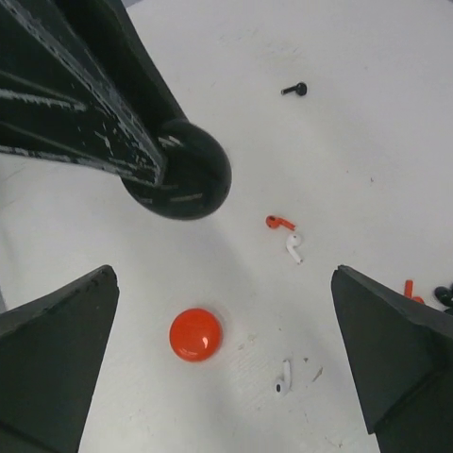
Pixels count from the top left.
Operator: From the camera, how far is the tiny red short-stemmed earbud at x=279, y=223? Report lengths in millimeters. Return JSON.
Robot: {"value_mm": 393}
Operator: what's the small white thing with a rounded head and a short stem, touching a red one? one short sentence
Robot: It's a white wireless earbud.
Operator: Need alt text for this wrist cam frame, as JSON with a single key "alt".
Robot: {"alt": "Gripper view of a scuffed white surface with small scattered items and a dark scratched object at the upper left"}
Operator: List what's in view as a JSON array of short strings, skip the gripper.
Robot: ["red round puck", "white earbuds", "red earbuds", "black earbuds", "dark scratched object with a rounded end", "white scuffed surface"]
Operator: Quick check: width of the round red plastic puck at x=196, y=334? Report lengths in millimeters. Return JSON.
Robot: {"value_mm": 50}
